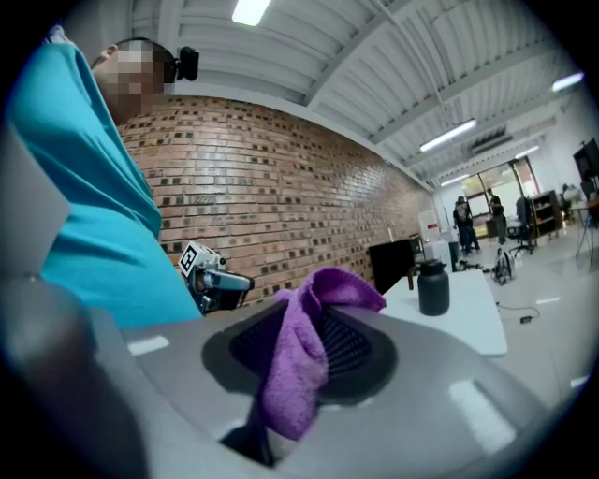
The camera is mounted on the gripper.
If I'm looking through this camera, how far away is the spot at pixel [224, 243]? 690 millimetres.
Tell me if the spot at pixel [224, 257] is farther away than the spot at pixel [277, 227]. No.
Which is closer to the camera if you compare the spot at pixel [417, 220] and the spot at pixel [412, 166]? The spot at pixel [417, 220].
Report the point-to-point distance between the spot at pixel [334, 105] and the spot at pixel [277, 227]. 1927 millimetres.
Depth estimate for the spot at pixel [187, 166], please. 646 millimetres.
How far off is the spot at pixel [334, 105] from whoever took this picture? 1487 millimetres.
